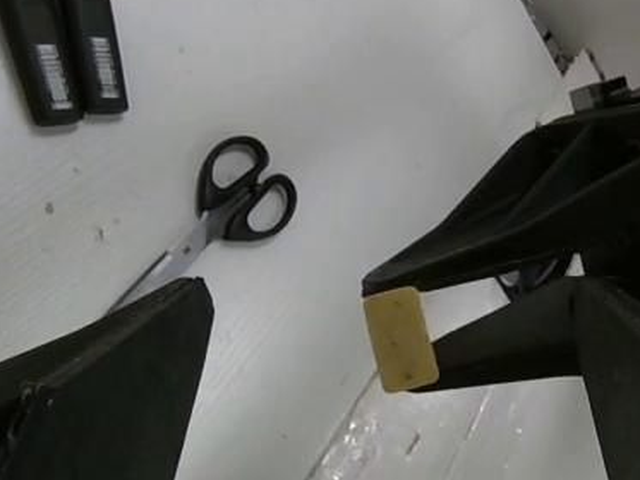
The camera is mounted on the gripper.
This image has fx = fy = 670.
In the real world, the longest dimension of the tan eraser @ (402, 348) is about 2.2 cm.
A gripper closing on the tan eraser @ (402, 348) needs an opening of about 1.3 cm.
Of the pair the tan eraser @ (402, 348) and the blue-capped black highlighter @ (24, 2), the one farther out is the blue-capped black highlighter.
